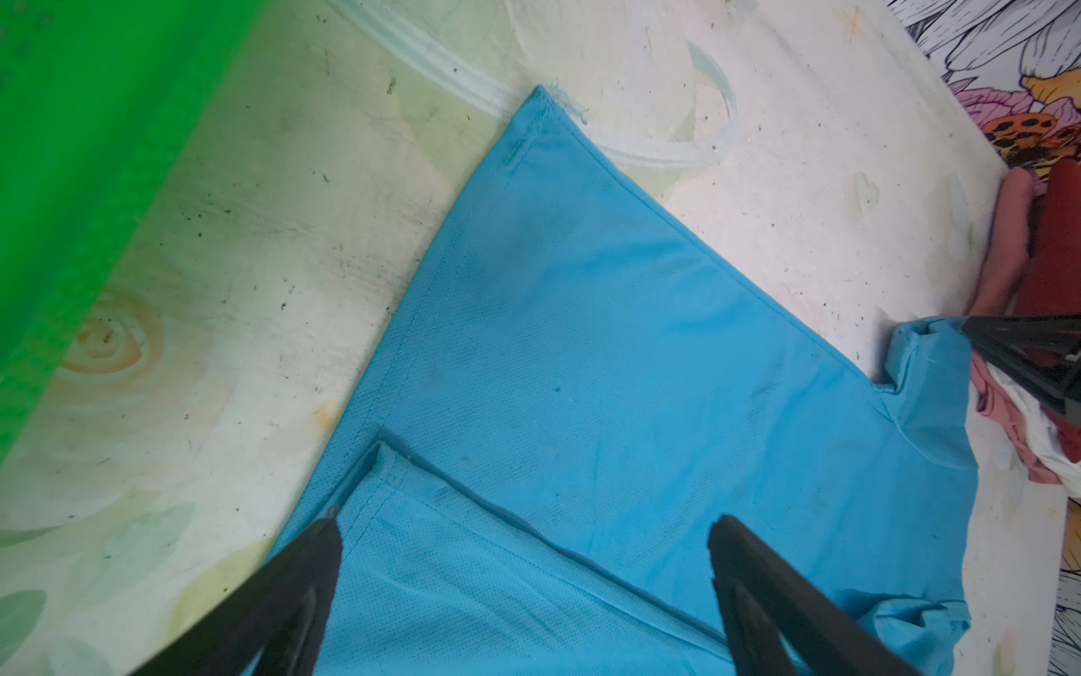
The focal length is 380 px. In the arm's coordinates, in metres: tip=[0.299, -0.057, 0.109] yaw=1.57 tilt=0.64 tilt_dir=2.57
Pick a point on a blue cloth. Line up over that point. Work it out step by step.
Blue cloth: pixel (602, 397)
Spot straight below the gripper: (449, 452)
Offset right in the image ≈ 0.086 m
Offset up in the image ≈ 0.020 m
Image right, in the arm's axes = (cos(yaw), sin(yaw)) = (cos(1.57), sin(1.57)) = (0.001, 1.000)
Image up, in the arm's axes = (-sin(yaw), cos(yaw)) = (-1.000, 0.001)
Move = offset right * image right + offset up * image up = 0.086 * (0.001, 1.000) + 0.020 * (-1.000, 0.001) = (-0.020, 0.086) m
Goal = tip + move = (0.299, -0.057) + (-0.020, 0.086) = (0.279, 0.029) m
Distance to move = sqrt((-0.020)^2 + 0.086^2) = 0.088 m
Already lined up (within 0.02 m)? 0.088 >= 0.02, so no
